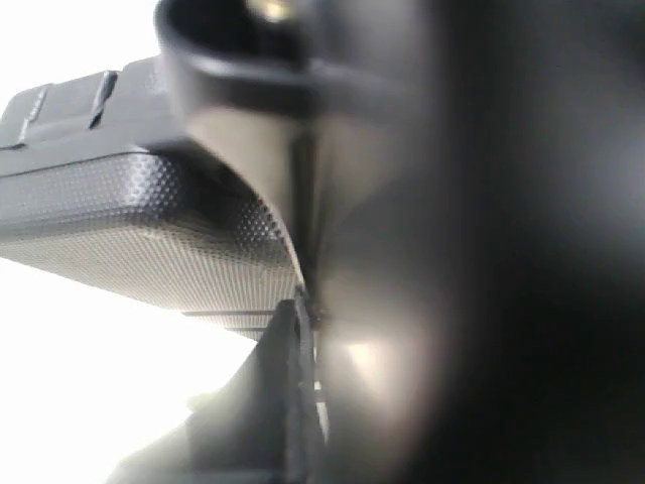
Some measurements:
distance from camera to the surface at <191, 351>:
35cm
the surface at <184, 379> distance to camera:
34cm
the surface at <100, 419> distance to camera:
34cm
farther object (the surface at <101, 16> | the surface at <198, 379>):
The surface at <101, 16>
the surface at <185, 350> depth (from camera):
35cm
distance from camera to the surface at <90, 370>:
37cm
